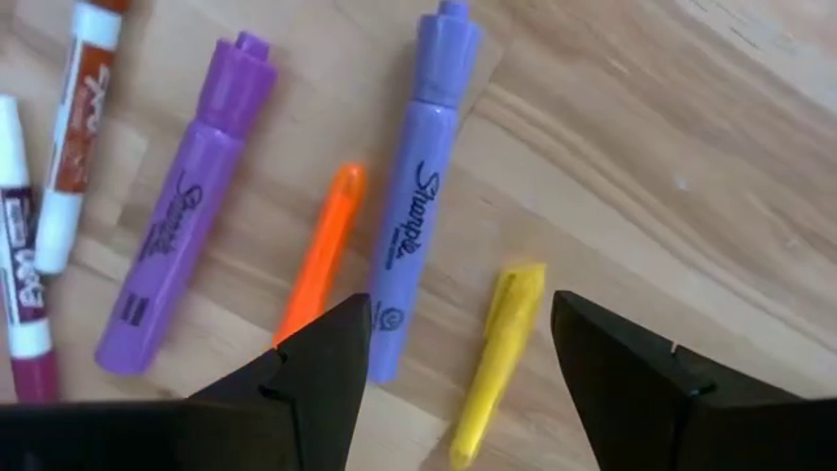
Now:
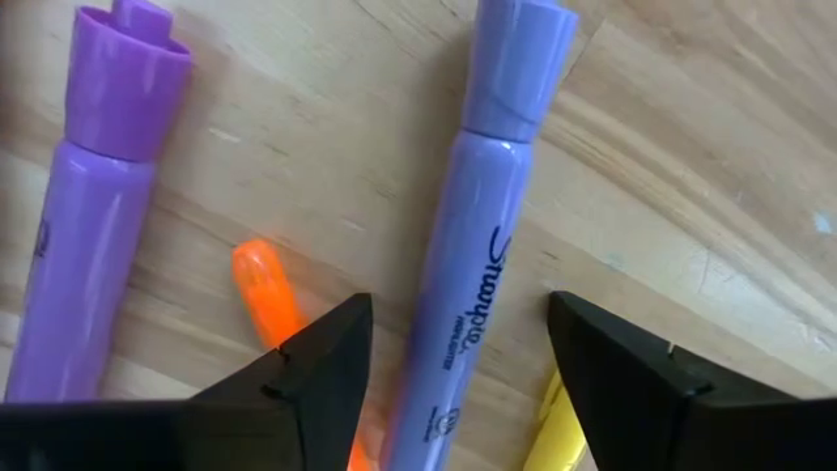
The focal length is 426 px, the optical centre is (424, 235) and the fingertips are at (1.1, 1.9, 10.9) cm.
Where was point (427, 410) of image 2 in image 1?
[375, 304]
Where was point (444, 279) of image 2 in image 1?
[392, 207]
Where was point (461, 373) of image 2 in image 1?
[402, 278]
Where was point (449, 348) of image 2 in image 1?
[389, 253]
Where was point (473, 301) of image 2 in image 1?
[406, 217]
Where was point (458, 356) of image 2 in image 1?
[396, 260]
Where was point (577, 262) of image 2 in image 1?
[506, 206]
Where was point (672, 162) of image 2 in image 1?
[568, 133]
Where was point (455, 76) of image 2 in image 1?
[407, 68]
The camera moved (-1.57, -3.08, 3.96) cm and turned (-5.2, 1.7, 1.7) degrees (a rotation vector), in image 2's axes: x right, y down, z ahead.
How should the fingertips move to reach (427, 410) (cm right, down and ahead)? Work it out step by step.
In image 1: (375, 304)
Lens distortion: small
Without the rotation = (375, 304) rotated by (5.2, -1.7, -1.7) degrees = (364, 267)
Parallax in y = 267 − 410 = -143 px
Pixels from centre = 267 − 235 = 32 px
Depth = (focal length × move down − pixels from centre × move ahead) / parallax = (426 × (-3.08) − 32 × 3.96) / (-143) = (-1312.08 − 126.72) / (-143) = -1438.8 / (-143) = 10.1 cm
Right of the camera = (x − centre x) × depth / focal length = (427 − 424) × 10.1 / 426 = 0.1 cm
Down from the camera = (y − centre y) × depth / focal length = (410 − 235) × 10.1 / 426 = 4.1 cm
From the fingertips = (right, down, depth) − fingertips = (0.1, 4.1, 10.1) − (1.1, 1.9, 10.9) = (-1.0, 2.2, -0.8) cm
Between the fingers? no
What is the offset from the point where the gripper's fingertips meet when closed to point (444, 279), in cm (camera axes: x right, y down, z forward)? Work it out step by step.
In image 1: (392, 207)
Lens distortion: small
Without the rotation = (392, 207) rotated by (5.2, -1.7, -1.7) degrees = (377, 169)
Parallax in y = 169 − 279 = -110 px
Pixels from centre = 169 − 235 = -66 px
Depth = (focal length × move down − pixels from centre × move ahead) / parallax = (426 × (-3.08) − (-66) × 3.96) / (-110) = (-1312.08 − (-261.36)) / (-110) = -1050.72 / (-110) = 9.6 cm
Right of the camera = (x − centre x) × depth / focal length = (444 − 424) × 9.6 / 426 = 0.5 cm
Down from the camera = (y − centre y) × depth / focal length = (279 − 235) × 9.6 / 426 = 1.0 cm
From the fingertips = (right, down, depth) − fingertips = (0.5, 1.0, 9.6) − (1.1, 1.9, 10.9) = (-0.6, -0.9, -1.3) cm
Between the fingers? maybe
